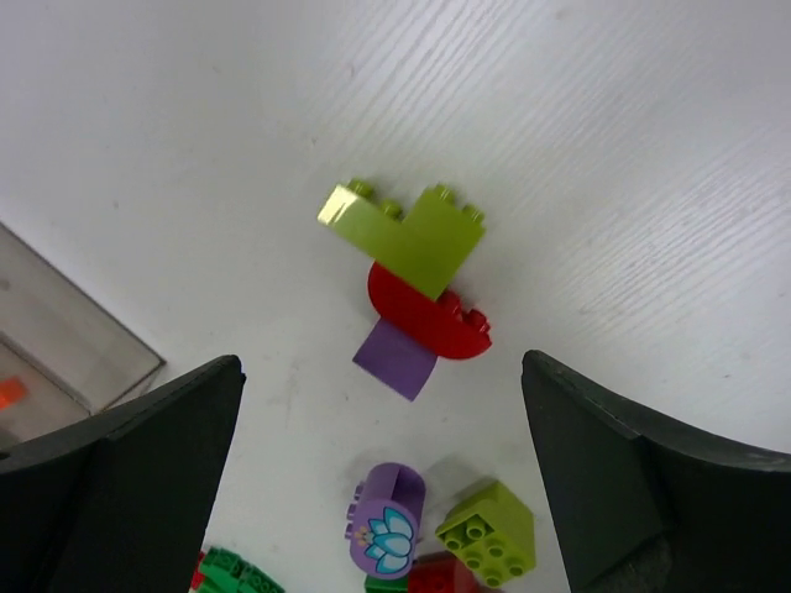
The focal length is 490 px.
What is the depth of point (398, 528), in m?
0.277
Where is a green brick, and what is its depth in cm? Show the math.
Position in the image: (487, 530)
Endpoints: (465, 565), (526, 505)
Size in the image = sqrt((526 - 465)^2 + (565 - 505)^2) = 86 px
Physical size: about 5.0 cm
Distance = focal length * physical size / size in the image = 490 * 5.0 / 86 = 28.5 cm
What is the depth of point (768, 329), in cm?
22.7
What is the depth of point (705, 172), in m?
0.209
